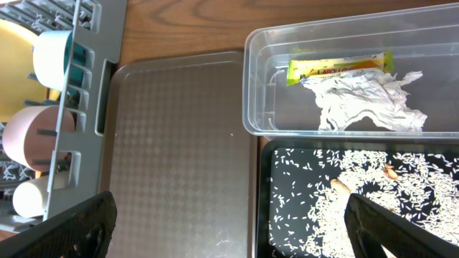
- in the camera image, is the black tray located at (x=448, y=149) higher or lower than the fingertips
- Higher.
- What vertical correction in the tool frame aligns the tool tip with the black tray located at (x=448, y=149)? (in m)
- 0.073 meters down.
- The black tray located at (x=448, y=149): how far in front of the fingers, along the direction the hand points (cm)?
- 18.2 centimeters.
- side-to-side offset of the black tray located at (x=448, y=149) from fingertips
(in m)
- 0.276 meters to the right.
